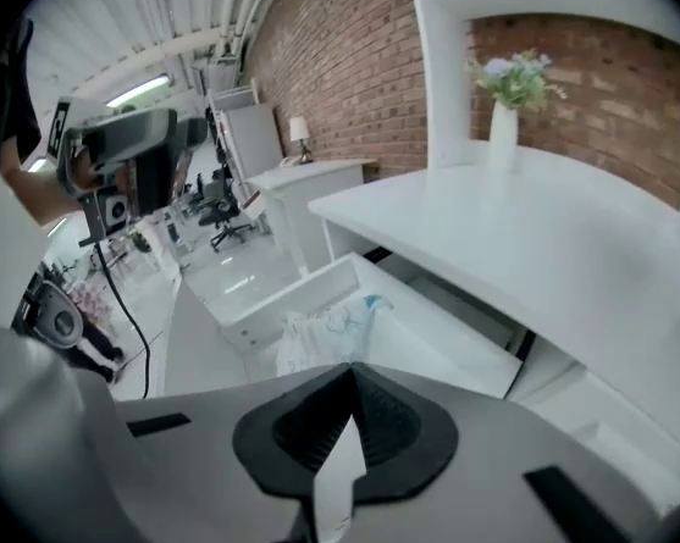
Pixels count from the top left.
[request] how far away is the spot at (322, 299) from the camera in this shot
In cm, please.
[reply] It's about 37.1 cm away.
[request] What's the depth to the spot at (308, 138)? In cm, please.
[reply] Roughly 149.7 cm.
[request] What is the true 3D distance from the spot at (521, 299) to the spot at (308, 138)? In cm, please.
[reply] About 192.8 cm apart.
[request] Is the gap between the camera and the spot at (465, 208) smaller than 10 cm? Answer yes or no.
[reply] No.
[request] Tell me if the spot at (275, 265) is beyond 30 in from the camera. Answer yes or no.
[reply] Yes.
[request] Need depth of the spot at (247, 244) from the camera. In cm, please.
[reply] Maybe 211.8 cm.
